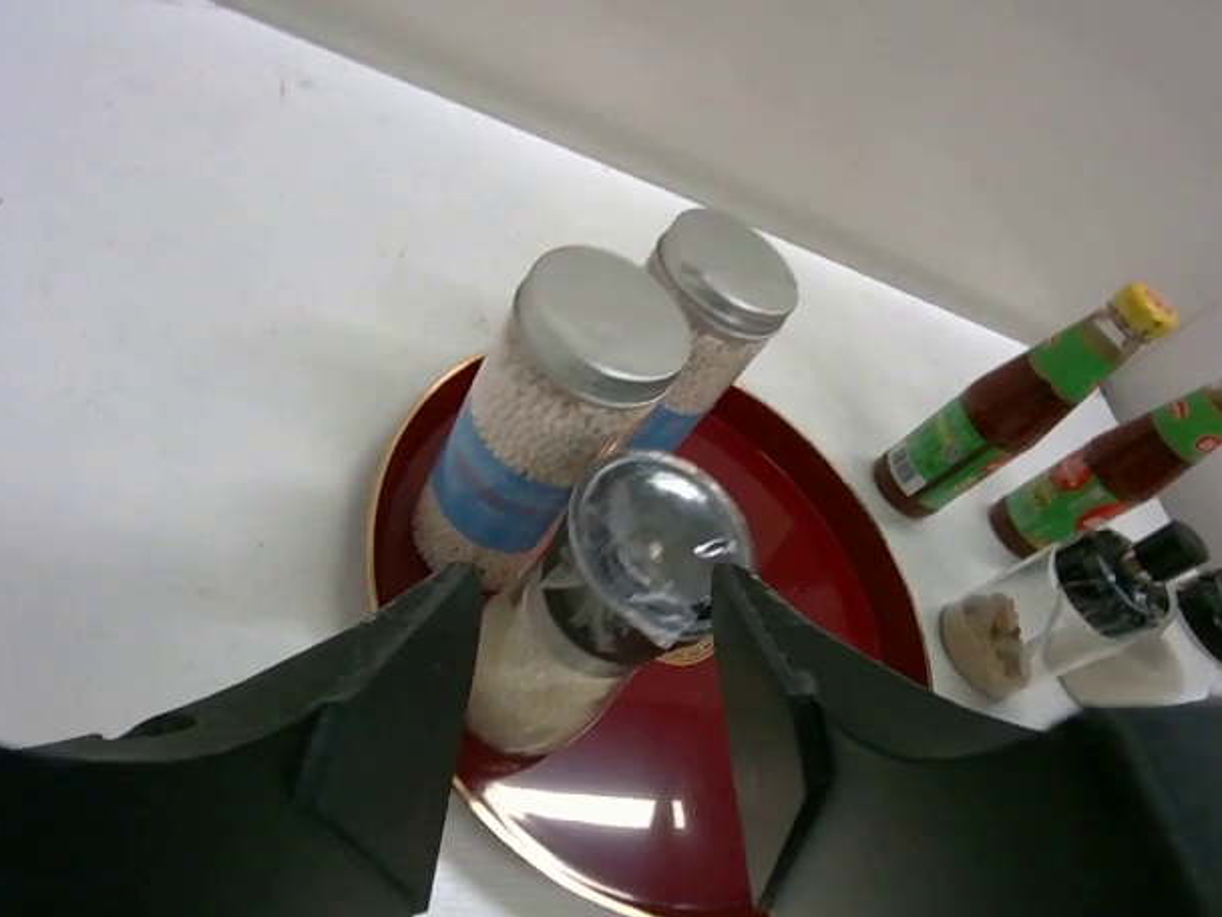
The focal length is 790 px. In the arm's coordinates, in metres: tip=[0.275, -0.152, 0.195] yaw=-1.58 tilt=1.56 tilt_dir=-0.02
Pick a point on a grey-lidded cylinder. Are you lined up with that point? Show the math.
Grey-lidded cylinder: at (589, 346)
Where the gripper would land, going straight down: (359, 824)
Error right in the picture ≈ 0.010 m
Error up in the picture ≈ 0.100 m
Picture right, in the arm's axes = (cos(yaw), sin(yaw)) = (cos(-1.58), sin(-1.58)) = (-0.009, -1.000)
Picture up, in the arm's axes = (-sin(yaw), cos(yaw)) = (1.000, -0.009)
Move = error right × picture right + error up × picture up = 0.010 × (-0.009, -1.000) + 0.100 × (1.000, -0.009) = (0.100, -0.011) m
New position = tip + move = (0.275, -0.152) + (0.100, -0.011) = (0.375, -0.163) m
Length of the move = √(0.100² + (-0.011)²) = 0.101 m
Lined up (within 0.02 m)? 0.101 ≥ 0.02, so no
